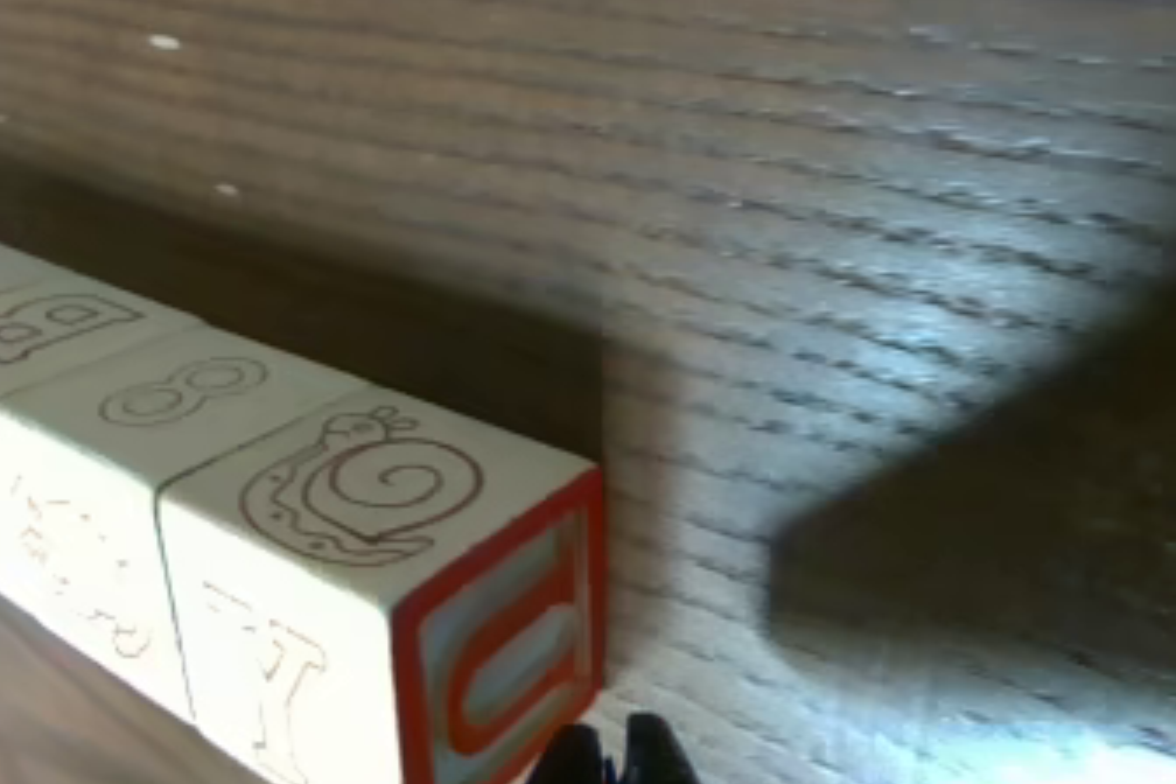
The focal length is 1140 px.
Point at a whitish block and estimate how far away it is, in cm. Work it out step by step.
Pixel: (386, 537)
Edge pixels: (260, 772), (489, 428)
Span in the image = sqrt((489 - 260)**2 + (772 - 428)**2) = 413 px
True span ~ 3.9 cm
Depth = focal length * true span / span in the image = 1140 * 3.9 / 413 = 10.8 cm
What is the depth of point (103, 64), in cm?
13.6
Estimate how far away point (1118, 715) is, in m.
0.086
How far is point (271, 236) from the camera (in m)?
0.128
